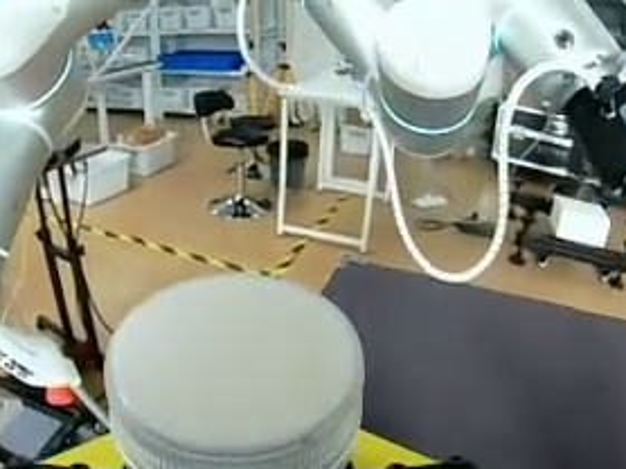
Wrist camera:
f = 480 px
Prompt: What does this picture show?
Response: It shows a workshop or lab with white robot arms, a large pale round lid-like object up close, a dark mat, and shelves, a stool and a white table in the background.

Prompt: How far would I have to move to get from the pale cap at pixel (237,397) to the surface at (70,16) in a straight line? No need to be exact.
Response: 491 millimeters

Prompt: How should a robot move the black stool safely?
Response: Hold it firmly by a sturdy part and move it slowly, keeping it upright.

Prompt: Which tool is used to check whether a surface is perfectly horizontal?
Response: A spirit level

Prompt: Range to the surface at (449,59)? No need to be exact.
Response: 368 millimeters

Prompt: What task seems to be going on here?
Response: A robot seems to be working near a round, pale-topped object, though the exact task isn't clear.

